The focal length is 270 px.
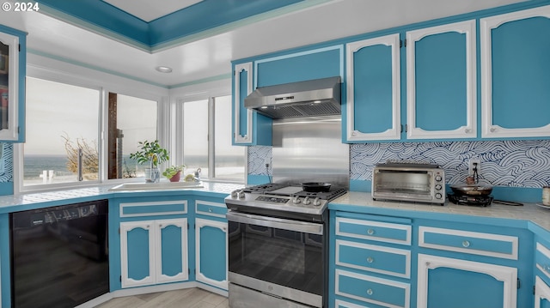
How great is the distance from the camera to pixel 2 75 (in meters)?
2.02

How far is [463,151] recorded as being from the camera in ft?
6.88

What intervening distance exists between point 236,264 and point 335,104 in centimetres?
155

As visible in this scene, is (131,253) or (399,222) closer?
(399,222)

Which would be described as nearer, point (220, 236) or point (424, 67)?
point (424, 67)

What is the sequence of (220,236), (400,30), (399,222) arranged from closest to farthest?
(399,222) < (400,30) < (220,236)

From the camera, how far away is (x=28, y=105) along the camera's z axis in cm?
250

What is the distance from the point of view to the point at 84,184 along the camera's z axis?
2848 millimetres

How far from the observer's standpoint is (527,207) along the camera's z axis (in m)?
1.73

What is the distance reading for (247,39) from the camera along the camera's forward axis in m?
2.22

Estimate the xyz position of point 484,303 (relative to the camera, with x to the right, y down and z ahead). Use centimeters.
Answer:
(118, 84, 151)

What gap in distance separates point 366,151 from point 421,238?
0.96 m

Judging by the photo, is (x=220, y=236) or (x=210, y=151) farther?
(x=210, y=151)

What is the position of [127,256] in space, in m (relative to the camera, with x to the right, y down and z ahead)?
(-1.34, 0.94, 2.43)

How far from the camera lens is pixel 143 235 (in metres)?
2.47

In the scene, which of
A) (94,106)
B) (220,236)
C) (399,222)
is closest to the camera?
(399,222)

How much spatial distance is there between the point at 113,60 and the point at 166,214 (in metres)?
1.66

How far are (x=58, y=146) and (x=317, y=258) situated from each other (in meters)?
2.76

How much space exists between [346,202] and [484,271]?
83 centimetres

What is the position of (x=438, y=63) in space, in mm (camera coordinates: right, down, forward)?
(1178, -655, 1923)

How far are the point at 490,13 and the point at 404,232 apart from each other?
157cm

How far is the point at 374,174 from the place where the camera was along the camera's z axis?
2000mm

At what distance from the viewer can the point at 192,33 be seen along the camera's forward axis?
7.40 ft
